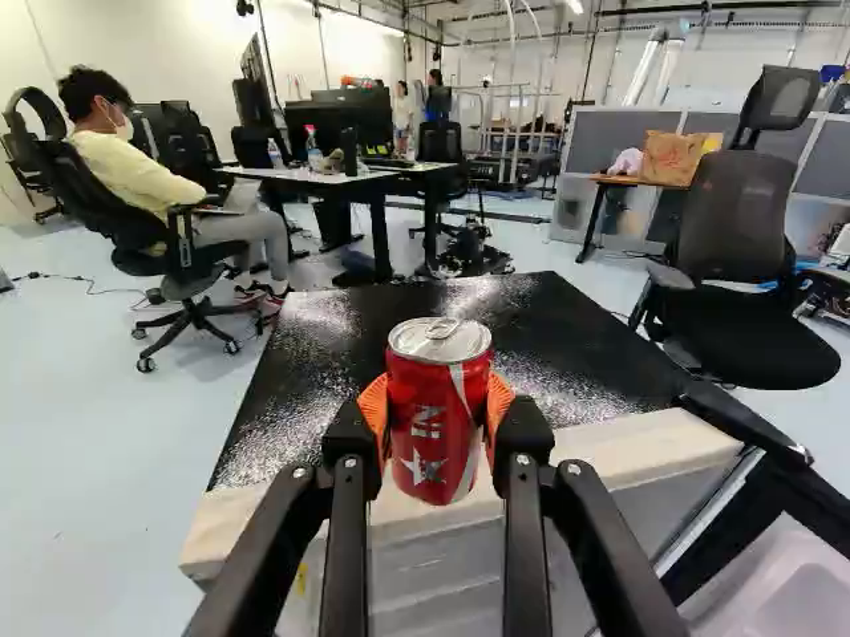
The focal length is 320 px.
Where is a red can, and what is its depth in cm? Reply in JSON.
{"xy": [438, 445], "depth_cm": 16.5}
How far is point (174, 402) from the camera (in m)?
1.39
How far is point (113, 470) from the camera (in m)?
1.10
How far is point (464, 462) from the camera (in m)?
0.17
